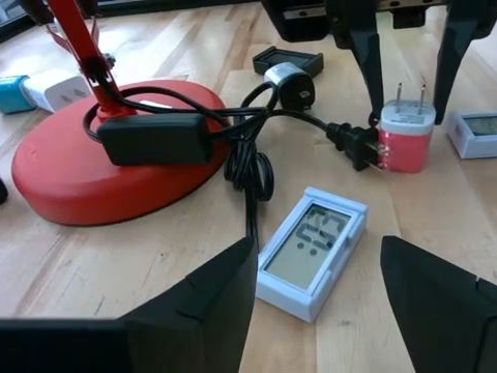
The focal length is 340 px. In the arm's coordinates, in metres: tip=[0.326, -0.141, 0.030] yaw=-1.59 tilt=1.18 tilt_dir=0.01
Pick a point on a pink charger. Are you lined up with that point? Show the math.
Pink charger: pixel (408, 114)
Going straight down, the gripper lands at: (322, 311)
Error right in the picture ≈ 0.056 m
Error up in the picture ≈ 0.103 m
Picture right, in the arm's axes = (cos(yaw), sin(yaw)) = (cos(-1.59), sin(-1.59)) = (-0.019, -1.000)
Picture up, in the arm's axes = (-sin(yaw), cos(yaw)) = (1.000, -0.019)
Move = error right × picture right + error up × picture up = 0.056 × (-0.019, -1.000) + 0.103 × (1.000, -0.019) = (0.102, -0.058) m
Target = tip + move = (0.326, -0.141) + (0.102, -0.058) = (0.428, -0.199) m
Distance to move = √(0.102² + (-0.058)²) = 0.117 m
Lined up (within 0.02 m)? 0.117 ≥ 0.02, so no
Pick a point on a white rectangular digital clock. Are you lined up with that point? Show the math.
White rectangular digital clock: pixel (304, 255)
Going straight down, the gripper lands at: (322, 311)
Error right in the picture ≈ -0.006 m
Error up in the picture ≈ 0.024 m
Picture right, in the arm's axes = (cos(yaw), sin(yaw)) = (cos(-1.59), sin(-1.59)) = (-0.019, -1.000)
Picture up, in the arm's axes = (-sin(yaw), cos(yaw)) = (1.000, -0.019)
Move = error right × picture right + error up × picture up = -0.006 × (-0.019, -1.000) + 0.024 × (1.000, -0.019) = (0.024, 0.006) m
Target = tip + move = (0.326, -0.141) + (0.024, 0.006) = (0.350, -0.135) m
Distance to move = √(0.024² + 0.006²) = 0.025 m
Lined up (within 0.02 m)? 0.025 ≥ 0.02, so no
